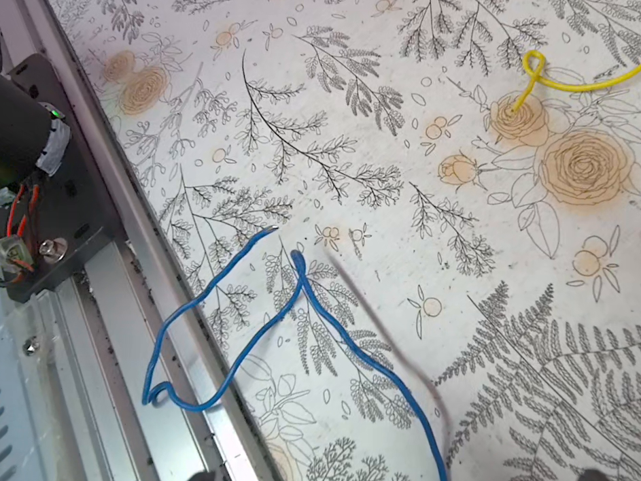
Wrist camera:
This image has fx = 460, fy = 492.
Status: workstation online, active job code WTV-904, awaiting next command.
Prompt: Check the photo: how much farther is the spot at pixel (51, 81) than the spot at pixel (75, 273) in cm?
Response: 8

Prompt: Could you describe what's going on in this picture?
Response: A blue cord and a yellow cord lie on a pale surface printed with dark leafy sprigs and soft orange flowers. Along the left side there is a metal frame, with a dark mechanical part and some thin red wires near the top.

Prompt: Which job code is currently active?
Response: WTV-904

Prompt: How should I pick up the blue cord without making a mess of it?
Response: Grip it gently and lift slowly so it doesn't knot.

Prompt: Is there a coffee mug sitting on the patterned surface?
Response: No, there is no coffee mug in view.

